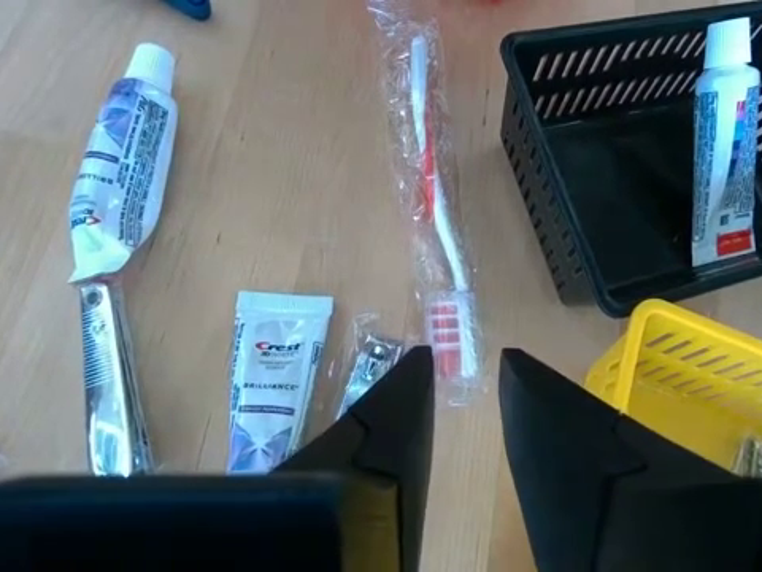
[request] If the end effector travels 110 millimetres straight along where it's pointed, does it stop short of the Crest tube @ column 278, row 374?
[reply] No.
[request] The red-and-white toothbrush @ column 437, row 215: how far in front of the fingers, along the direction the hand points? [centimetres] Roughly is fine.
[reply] 12 centimetres.
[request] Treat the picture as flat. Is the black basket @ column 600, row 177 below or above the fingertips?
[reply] Above.
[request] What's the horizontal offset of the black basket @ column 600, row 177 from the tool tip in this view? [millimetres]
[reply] 74 millimetres right.
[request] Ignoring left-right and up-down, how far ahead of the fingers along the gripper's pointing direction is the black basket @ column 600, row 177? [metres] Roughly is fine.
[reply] 0.15 metres.
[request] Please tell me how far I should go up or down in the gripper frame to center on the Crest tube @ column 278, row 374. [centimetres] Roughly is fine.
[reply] 4 centimetres down.
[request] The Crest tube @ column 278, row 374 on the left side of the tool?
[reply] Yes.
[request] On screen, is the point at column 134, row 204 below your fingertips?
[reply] No.
